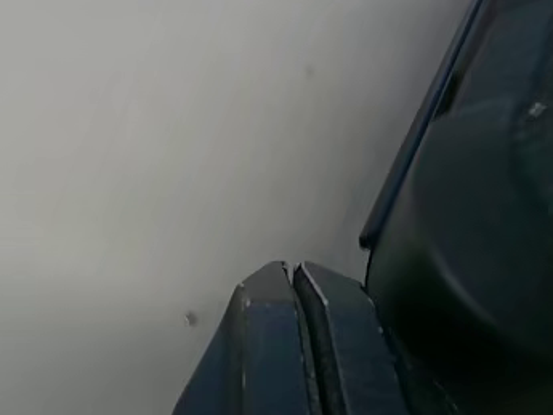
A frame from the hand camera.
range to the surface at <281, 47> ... 18.1 centimeters
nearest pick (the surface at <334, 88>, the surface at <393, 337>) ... the surface at <393, 337>
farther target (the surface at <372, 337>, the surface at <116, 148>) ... the surface at <116, 148>
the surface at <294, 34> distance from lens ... 18.3 centimeters
